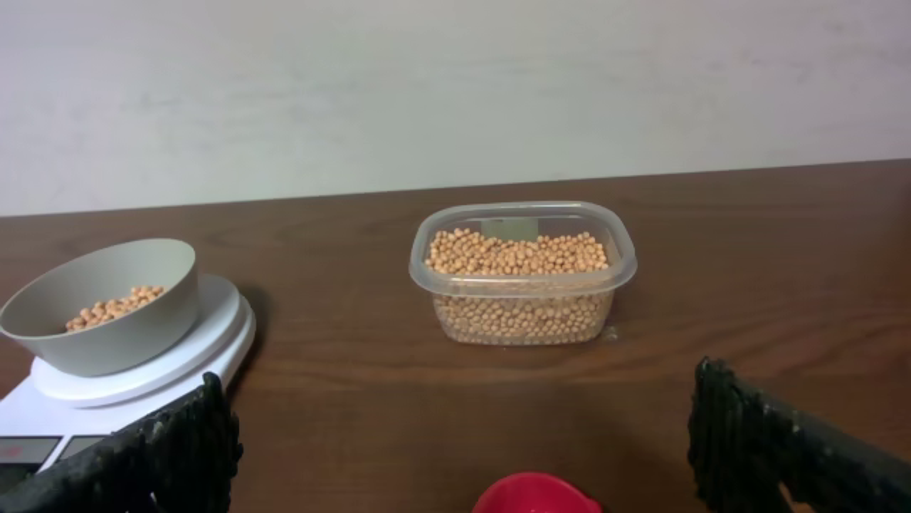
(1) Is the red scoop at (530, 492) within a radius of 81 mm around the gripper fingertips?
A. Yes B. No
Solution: B
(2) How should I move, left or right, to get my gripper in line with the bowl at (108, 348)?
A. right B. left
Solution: B
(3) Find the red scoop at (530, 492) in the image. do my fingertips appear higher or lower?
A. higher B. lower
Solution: A
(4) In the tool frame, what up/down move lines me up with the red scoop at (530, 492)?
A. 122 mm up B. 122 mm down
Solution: B
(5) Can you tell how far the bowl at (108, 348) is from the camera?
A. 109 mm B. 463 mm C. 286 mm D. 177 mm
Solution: C
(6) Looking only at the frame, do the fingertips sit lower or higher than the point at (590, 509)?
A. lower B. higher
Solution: B
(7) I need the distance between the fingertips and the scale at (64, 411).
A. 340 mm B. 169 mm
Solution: A
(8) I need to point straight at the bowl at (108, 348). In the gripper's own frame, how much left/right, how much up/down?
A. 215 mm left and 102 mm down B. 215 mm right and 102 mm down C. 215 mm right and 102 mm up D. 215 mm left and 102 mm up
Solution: A
